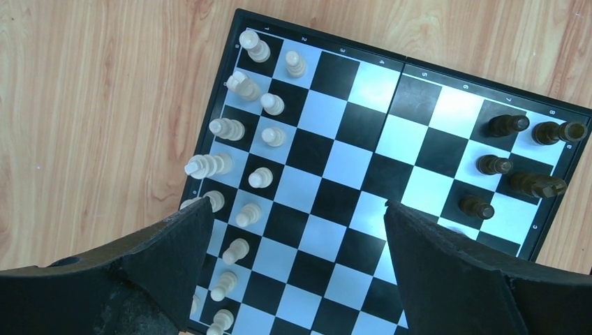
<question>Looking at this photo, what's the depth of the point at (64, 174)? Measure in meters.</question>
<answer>about 0.293 m</answer>
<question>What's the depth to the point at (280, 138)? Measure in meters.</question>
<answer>about 0.236 m</answer>
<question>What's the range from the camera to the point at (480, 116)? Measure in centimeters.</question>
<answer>about 22.5 cm</answer>
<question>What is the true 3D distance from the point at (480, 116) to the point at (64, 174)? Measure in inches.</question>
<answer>about 14.8 in</answer>
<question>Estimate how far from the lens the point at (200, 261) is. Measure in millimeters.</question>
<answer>about 130 mm</answer>
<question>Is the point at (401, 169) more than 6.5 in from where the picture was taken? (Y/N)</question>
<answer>Y</answer>
